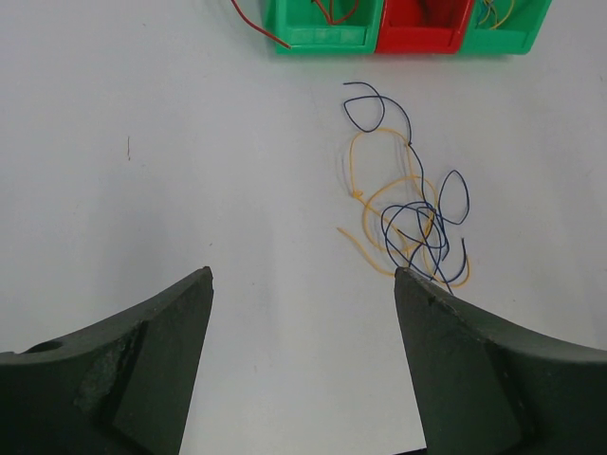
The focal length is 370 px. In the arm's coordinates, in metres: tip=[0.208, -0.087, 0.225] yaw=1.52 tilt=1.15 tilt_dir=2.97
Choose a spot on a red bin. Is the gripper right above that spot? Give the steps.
Red bin: at (439, 35)
Going straight down, the gripper lands at: (246, 305)
Offset right in the image ≈ 0.217 m
Offset up in the image ≈ 0.323 m
Image right, in the arm's axes = (cos(yaw), sin(yaw)) = (cos(1.52), sin(1.52)) = (0.051, 0.999)
Image up, in the arm's axes = (-sin(yaw), cos(yaw)) = (-0.999, 0.051)
Move = offset right × image right + offset up × image up = 0.217 × (0.051, 0.999) + 0.323 × (-0.999, 0.051) = (-0.312, 0.233) m
New position = tip + move = (0.208, -0.087) + (-0.312, 0.233) = (-0.104, 0.146) m
Length of the move = √((-0.312)² + 0.233²) = 0.389 m
Lined up (within 0.02 m)? 0.389 ≥ 0.02, so no
